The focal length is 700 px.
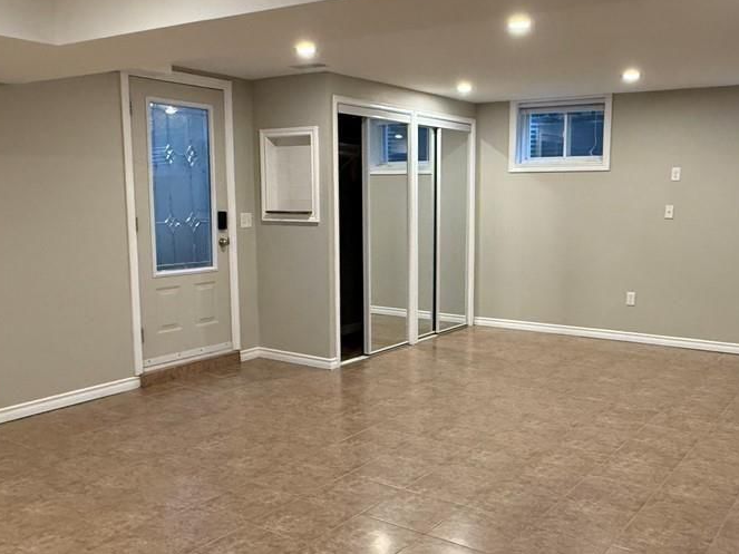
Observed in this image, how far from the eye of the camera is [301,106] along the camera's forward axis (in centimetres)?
549

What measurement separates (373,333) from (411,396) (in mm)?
1601

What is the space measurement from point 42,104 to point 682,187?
16.5 ft

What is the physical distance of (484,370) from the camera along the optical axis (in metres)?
5.50

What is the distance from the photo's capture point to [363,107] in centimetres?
568

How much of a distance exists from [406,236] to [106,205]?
2561mm

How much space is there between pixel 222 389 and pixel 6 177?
1919 millimetres

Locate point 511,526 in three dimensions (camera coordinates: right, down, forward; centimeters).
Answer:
(60, 106, 289)

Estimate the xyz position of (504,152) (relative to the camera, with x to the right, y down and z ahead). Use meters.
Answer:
(1.36, -1.25, 7.01)

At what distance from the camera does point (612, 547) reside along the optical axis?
2.69m

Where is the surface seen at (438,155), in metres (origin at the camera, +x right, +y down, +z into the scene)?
(0.67, -1.15, 6.69)

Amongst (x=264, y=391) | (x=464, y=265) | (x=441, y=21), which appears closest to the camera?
(x=441, y=21)

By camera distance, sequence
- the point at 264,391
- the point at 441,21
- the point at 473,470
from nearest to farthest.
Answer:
the point at 441,21, the point at 473,470, the point at 264,391

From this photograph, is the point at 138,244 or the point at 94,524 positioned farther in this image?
the point at 138,244

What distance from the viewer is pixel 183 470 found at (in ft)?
11.7

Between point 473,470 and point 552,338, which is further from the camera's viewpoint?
point 552,338

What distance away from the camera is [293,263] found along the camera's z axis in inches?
224

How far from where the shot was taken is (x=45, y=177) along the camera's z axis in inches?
176

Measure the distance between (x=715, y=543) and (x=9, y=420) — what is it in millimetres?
3950

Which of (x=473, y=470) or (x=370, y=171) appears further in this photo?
(x=370, y=171)

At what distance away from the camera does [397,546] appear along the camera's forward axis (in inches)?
108

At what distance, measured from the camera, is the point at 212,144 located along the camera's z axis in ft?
18.1

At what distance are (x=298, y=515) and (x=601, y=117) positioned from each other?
5016 mm
